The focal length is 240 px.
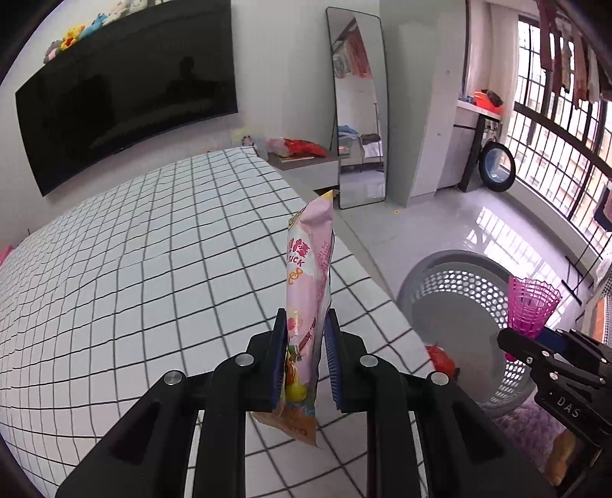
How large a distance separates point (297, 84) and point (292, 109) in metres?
0.174

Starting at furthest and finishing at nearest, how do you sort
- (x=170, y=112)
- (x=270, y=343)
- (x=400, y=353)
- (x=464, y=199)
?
(x=464, y=199), (x=170, y=112), (x=400, y=353), (x=270, y=343)

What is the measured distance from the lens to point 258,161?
19.92 inches

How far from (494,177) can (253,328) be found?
2.468 m

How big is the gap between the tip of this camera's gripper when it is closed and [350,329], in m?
0.101

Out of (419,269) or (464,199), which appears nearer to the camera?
(419,269)

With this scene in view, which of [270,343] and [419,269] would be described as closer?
[270,343]

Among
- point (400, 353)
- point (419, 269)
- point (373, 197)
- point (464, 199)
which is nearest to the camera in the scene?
point (400, 353)

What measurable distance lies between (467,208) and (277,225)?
2.099m

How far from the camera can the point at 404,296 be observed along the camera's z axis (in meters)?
0.273

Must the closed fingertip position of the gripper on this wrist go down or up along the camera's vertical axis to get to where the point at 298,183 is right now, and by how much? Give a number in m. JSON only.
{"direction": "up", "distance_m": 0.171}

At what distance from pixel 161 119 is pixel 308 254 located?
1361mm

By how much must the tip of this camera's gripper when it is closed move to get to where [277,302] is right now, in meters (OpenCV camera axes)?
(-0.030, 0.013, 0.109)

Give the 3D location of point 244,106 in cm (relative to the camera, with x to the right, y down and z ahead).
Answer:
(-36.5, -88.2, 114.8)

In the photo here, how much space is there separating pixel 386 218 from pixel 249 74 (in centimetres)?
130.1

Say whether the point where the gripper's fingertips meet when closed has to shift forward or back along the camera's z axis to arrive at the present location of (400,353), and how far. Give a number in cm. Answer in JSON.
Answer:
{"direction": "forward", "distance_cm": 6.5}

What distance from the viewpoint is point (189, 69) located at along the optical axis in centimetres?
82.1

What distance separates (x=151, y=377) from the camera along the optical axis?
0.172 meters

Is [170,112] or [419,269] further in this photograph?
[170,112]

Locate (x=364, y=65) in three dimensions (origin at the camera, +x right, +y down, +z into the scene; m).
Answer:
(0.372, -1.225, 1.106)

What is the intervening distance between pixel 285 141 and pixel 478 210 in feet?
5.896

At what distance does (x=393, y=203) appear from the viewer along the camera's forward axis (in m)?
1.724

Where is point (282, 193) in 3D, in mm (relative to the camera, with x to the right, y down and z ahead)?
(-42, -108, 393)

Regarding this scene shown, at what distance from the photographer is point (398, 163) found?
1569mm

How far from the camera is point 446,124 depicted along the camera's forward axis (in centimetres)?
127.5

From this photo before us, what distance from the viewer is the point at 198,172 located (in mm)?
481

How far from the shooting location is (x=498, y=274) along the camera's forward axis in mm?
301
